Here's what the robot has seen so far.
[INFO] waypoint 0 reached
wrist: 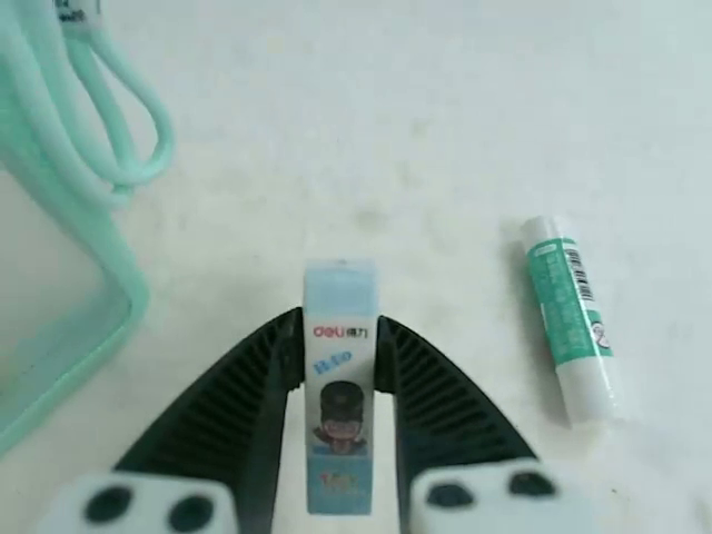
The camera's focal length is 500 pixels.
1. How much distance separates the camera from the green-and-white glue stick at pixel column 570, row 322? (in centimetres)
About 18.4 cm.
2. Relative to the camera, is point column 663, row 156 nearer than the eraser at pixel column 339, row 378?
No.
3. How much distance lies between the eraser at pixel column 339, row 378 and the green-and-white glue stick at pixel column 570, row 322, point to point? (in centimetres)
About 10.1 cm.
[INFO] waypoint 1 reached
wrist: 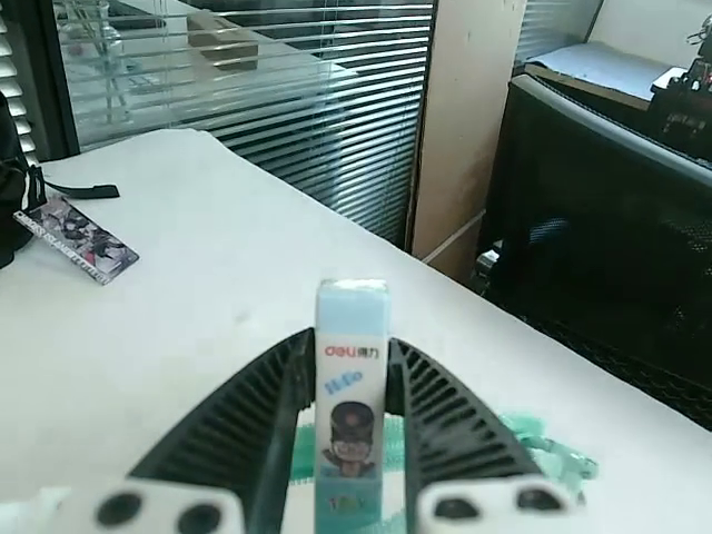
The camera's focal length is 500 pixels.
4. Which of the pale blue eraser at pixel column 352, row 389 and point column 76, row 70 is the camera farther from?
Point column 76, row 70.
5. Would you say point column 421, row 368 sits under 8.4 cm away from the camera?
No.
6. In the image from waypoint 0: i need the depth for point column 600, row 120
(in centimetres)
About 26.0 cm.
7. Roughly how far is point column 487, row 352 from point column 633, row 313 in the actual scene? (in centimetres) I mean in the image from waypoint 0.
About 6.5 cm.
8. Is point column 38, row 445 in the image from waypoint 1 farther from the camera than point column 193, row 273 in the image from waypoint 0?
Yes.
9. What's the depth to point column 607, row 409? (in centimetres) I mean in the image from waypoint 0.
About 16.9 cm.
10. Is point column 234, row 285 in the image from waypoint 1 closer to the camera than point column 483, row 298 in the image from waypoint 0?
No.
